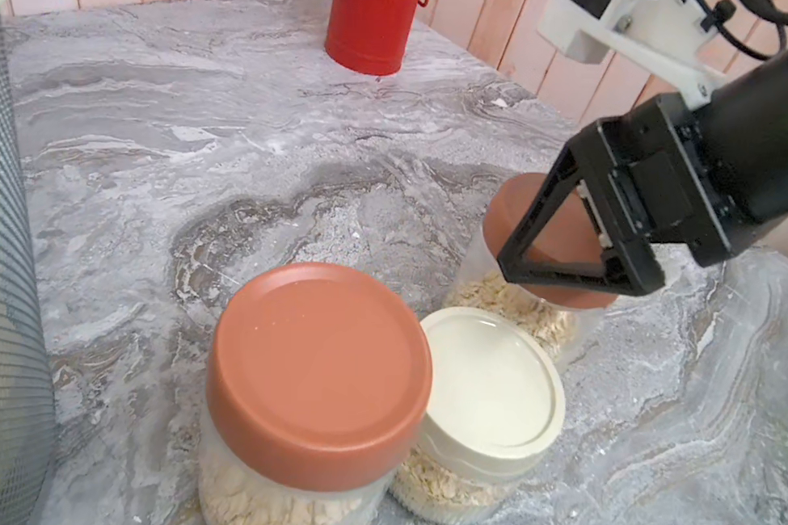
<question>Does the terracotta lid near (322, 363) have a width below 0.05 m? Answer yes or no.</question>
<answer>no</answer>
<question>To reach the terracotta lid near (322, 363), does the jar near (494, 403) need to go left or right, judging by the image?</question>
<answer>left</answer>
